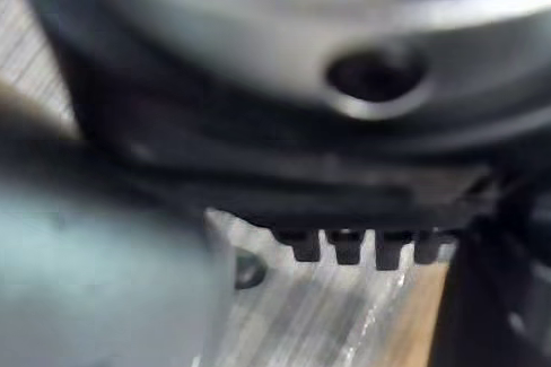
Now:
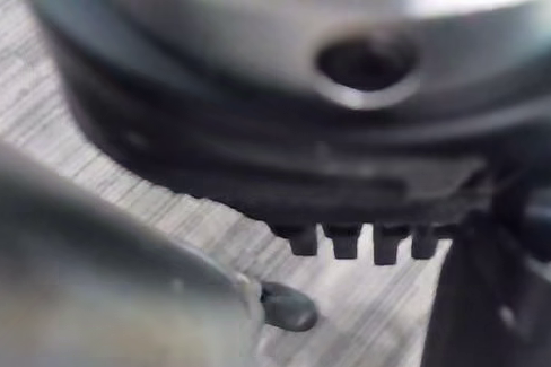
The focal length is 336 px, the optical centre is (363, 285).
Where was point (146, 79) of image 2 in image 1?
on the gripper
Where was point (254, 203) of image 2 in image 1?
on the gripper
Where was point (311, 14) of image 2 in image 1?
moved
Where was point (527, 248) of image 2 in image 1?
on the gripper
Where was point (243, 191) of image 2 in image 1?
on the gripper
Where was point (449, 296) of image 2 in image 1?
on the gripper
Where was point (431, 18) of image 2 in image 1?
moved
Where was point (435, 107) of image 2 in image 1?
moved
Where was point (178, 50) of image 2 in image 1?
on the gripper
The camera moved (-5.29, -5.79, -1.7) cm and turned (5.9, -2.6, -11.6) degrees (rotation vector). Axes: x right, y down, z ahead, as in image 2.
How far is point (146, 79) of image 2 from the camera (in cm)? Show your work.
Match in image 1: it moves with the camera, so can't triangulate
Estimated depth ≈ 4.5 cm
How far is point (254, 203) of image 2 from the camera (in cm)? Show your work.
Match in image 1: it moves with the camera, so can't triangulate
Estimated depth ≈ 6.5 cm
